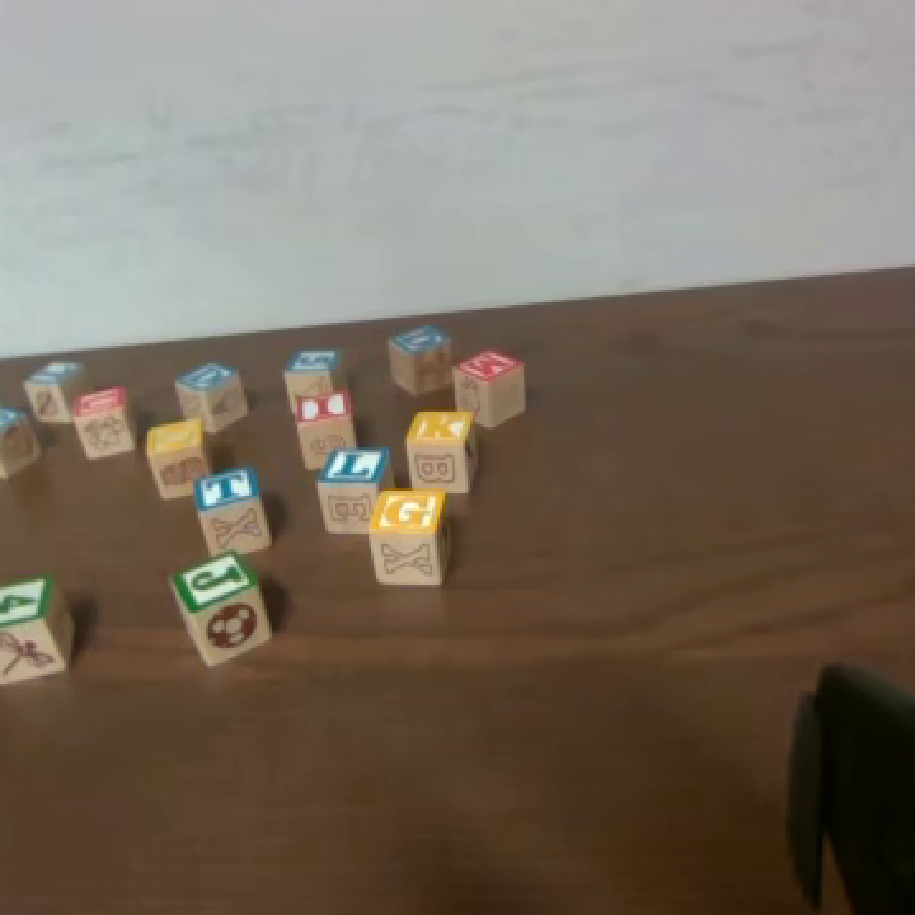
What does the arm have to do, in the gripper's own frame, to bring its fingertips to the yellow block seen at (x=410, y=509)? 1.5 cm to the right; 9.8 cm down; 24.2 cm forward.
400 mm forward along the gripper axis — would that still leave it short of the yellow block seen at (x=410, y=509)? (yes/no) No.
